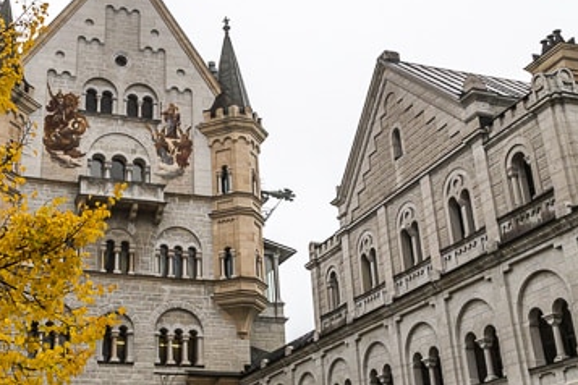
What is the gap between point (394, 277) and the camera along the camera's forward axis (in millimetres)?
27422

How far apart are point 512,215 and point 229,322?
18.7 m

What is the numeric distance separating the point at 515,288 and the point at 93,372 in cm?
2070

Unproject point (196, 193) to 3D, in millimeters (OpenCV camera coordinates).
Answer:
(-5086, 40, 39061)

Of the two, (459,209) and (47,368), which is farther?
(459,209)

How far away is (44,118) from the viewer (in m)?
37.0

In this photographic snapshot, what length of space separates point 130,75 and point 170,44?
3406 mm

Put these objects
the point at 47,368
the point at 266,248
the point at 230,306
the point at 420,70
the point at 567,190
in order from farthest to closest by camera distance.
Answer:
1. the point at 266,248
2. the point at 230,306
3. the point at 420,70
4. the point at 567,190
5. the point at 47,368

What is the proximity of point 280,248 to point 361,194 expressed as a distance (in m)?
19.0

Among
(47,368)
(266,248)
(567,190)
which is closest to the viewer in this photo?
(47,368)

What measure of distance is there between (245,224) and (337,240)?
771 centimetres

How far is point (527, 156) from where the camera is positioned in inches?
882

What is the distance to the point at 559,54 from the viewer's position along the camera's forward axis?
2690 centimetres

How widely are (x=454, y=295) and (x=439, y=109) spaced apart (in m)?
7.49

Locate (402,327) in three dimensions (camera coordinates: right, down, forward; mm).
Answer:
(3708, 4540, 25241)

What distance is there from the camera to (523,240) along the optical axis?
20393 mm

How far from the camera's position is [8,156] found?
8.03 metres

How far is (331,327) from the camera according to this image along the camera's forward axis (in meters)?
31.2

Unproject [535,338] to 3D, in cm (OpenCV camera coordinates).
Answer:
(630, 381, 2005)

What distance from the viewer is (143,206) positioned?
3664 cm

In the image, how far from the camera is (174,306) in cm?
3625

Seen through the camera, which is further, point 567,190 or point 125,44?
point 125,44

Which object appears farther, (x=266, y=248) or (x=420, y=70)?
(x=266, y=248)
